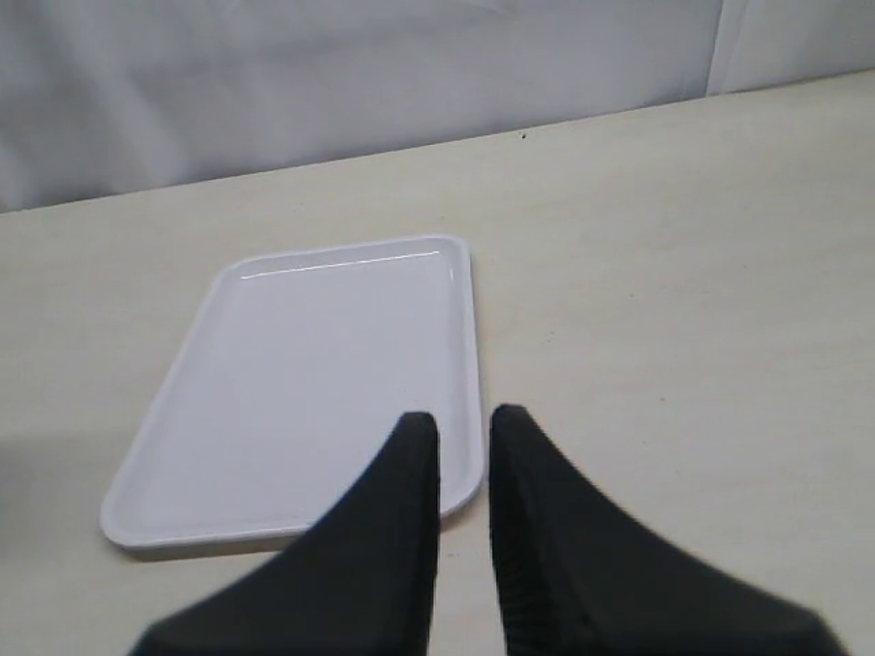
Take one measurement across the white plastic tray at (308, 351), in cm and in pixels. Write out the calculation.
Real size ≈ 20.5 cm
Edges: (147, 411), (476, 371)
Size in the image = √((476 − 147)² + (411 − 371)²) = 331 px
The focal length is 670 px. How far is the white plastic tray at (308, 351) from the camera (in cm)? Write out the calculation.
Distance = focal length × real size ÷ size in the image = 670 × 20.5 ÷ 331 = 41.5 cm
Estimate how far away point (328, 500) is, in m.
0.36
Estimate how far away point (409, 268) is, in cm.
52.9
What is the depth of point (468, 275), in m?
0.49
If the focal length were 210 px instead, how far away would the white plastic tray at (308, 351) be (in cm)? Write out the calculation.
Distance = focal length × real size ÷ size in the image = 210 × 20.5 ÷ 331 = 13.0 cm
